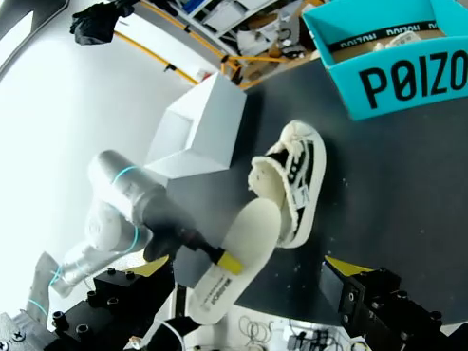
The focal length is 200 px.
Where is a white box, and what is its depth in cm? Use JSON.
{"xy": [194, 140], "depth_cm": 49.7}
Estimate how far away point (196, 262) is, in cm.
55.4
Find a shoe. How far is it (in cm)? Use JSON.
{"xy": [287, 176], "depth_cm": 31.6}
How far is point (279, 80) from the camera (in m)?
0.565
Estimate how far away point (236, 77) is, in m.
2.201
